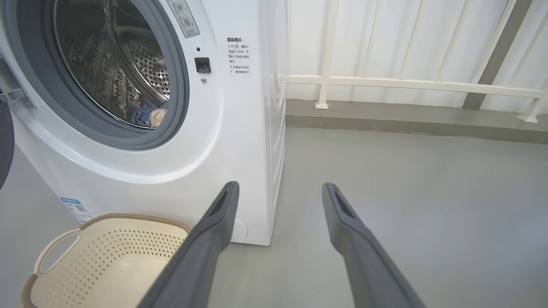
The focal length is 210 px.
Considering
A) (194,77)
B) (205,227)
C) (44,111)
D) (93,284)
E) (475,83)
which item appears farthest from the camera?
(475,83)

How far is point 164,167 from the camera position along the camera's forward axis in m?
0.448

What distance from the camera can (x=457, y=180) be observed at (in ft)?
2.438

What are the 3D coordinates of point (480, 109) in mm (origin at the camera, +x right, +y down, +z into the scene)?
(1141, -241, 1111)

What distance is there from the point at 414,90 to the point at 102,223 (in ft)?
4.637

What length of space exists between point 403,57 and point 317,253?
3.236 ft

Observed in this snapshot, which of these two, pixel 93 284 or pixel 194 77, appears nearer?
pixel 194 77

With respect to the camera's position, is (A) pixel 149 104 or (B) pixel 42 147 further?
(A) pixel 149 104

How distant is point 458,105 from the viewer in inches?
44.50

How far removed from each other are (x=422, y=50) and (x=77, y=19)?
1.270 meters

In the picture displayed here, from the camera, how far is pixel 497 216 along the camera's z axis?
1.982 feet

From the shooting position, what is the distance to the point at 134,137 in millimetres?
421

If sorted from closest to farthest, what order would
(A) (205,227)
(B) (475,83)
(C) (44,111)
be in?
(A) (205,227) → (C) (44,111) → (B) (475,83)

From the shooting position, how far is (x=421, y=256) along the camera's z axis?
51.8cm

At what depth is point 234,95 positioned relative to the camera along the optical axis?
322 mm

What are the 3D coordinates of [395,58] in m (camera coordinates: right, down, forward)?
(0.588, -0.455, 0.994)

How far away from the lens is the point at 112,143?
0.431 m

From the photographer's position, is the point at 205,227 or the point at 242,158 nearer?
the point at 205,227

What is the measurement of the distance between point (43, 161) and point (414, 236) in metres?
0.954

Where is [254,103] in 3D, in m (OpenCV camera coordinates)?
(-0.029, -0.077, 0.325)

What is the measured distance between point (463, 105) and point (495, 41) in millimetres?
345

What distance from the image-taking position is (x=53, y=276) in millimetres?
397

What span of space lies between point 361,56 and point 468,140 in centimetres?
63.9
